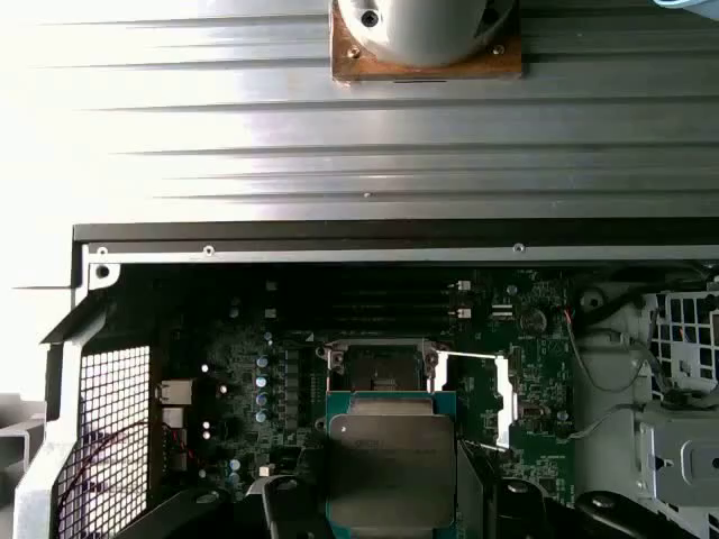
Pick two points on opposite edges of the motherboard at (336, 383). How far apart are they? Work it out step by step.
True size ≈ 28.4 cm
Endpoints: (193, 382), (572, 386)
Apparent size = sqrt((572 - 193)^2 + (386 - 382)^2) = 379 px
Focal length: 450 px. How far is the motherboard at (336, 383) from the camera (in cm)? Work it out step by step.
Distance = focal length * true size / apparent size = 450 * 28.4 / 379 = 33.7 cm
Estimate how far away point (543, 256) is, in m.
0.193
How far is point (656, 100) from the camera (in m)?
0.365
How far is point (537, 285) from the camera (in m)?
0.340
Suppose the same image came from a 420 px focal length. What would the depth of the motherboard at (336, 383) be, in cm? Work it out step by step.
Distance = focal length * true size / apparent size = 420 * 28.4 / 379 = 31.5 cm
